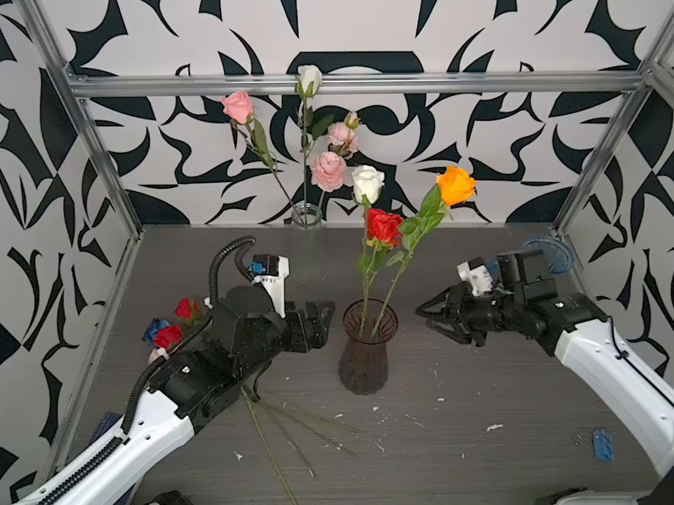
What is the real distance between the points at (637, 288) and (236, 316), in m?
0.915
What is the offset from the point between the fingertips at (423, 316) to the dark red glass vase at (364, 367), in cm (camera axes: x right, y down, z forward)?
-9.4, 12.1, 14.5
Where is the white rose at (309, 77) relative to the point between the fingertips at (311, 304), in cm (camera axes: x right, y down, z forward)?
-1.1, -44.0, 15.5
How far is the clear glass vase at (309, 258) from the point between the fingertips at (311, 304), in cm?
33.3
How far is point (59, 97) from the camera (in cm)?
96.2
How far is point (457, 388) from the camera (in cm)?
94.0
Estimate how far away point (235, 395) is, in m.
0.553
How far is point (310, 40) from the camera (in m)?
0.907
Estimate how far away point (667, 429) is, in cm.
44.5
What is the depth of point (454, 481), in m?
0.822
